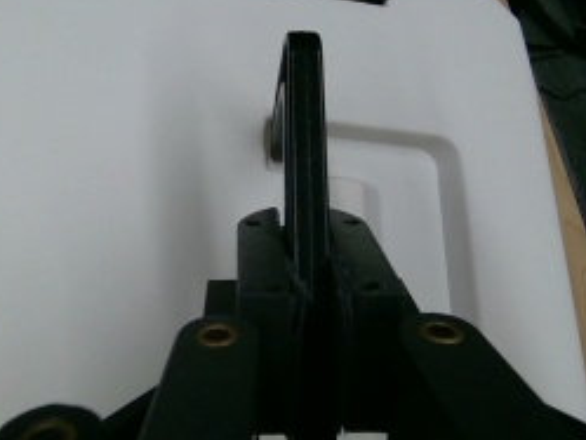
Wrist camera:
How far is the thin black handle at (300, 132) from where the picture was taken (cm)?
9.9 centimetres.
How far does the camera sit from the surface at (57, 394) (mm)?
121 millimetres.
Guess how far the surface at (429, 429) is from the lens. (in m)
0.063 metres.
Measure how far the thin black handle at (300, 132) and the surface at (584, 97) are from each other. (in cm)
159.5 centimetres.
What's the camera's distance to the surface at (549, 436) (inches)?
2.2 inches.
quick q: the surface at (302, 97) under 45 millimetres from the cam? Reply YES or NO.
NO.
